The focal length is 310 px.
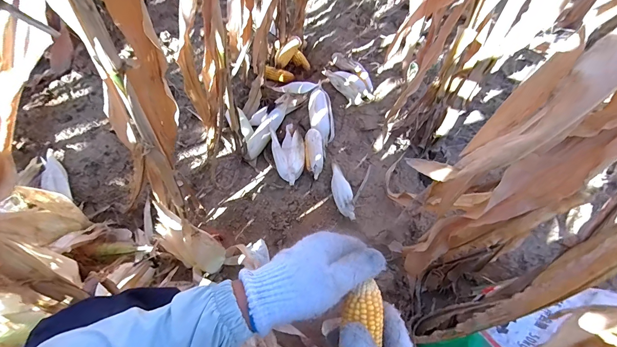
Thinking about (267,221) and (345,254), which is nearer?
(345,254)

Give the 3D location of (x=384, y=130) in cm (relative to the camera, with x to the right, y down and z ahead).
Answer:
(25.1, -14.4, 104.4)

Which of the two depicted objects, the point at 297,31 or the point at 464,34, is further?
the point at 297,31

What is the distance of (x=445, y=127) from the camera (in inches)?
39.63

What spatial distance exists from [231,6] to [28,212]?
835mm

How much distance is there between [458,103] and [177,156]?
90.1cm

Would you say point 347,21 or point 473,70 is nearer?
point 473,70

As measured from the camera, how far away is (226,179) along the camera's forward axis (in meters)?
1.02

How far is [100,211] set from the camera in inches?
34.86

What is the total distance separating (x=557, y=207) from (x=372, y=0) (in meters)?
1.54

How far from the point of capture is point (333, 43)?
1.53 m

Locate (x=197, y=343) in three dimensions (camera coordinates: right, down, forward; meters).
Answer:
(-0.094, 0.142, 0.263)

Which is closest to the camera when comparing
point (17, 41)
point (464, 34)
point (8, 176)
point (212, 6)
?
point (17, 41)

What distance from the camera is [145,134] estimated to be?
21.63 inches

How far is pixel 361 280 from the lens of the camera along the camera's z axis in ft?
1.00

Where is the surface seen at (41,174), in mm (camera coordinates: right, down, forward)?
(-755, 2, 883)

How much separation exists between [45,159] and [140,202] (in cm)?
31.2

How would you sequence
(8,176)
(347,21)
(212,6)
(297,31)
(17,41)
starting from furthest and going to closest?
1. (347,21)
2. (297,31)
3. (212,6)
4. (8,176)
5. (17,41)

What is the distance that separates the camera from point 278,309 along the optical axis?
0.938ft

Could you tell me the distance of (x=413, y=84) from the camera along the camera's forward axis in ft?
3.12

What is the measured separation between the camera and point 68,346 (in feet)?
0.81

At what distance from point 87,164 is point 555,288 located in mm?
1096

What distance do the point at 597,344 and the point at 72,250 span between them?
0.90 meters
